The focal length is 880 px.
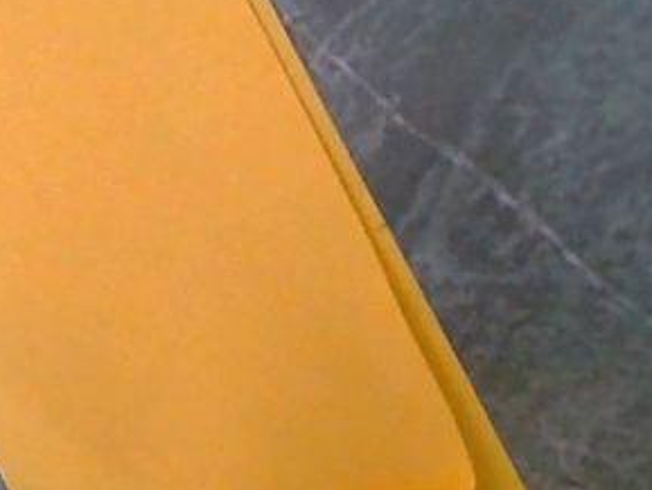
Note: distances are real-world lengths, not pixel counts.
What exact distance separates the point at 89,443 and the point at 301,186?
0.06 meters

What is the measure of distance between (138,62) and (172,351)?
0.03m

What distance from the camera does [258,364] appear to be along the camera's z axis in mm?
82

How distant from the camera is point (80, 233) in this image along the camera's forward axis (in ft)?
0.32

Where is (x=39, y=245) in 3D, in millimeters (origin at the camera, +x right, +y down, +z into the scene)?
(-35, 0, 106)

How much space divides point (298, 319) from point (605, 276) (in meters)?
0.03

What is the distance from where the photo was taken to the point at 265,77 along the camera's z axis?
7.0 centimetres

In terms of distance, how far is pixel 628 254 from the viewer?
53 mm

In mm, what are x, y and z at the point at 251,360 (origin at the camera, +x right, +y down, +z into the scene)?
(-7, 11, 83)

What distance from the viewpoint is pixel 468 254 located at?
0.201 ft

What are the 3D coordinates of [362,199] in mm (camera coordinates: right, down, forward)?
(3, -3, 67)

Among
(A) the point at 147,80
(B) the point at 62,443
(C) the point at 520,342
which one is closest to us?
(C) the point at 520,342

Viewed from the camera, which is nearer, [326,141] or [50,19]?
[326,141]

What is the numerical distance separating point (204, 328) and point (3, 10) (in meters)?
0.04

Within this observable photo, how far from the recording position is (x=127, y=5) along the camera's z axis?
7.9 centimetres

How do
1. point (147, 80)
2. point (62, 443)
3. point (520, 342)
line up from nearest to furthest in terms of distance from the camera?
1. point (520, 342)
2. point (147, 80)
3. point (62, 443)

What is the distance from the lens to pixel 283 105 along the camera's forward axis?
6.9 cm

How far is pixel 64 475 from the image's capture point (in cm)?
12.4

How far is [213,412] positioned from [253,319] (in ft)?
0.05

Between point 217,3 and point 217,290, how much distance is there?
0.087 feet

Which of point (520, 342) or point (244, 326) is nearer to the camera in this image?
point (520, 342)

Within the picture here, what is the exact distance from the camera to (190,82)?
0.08 m

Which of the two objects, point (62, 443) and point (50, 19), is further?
point (62, 443)
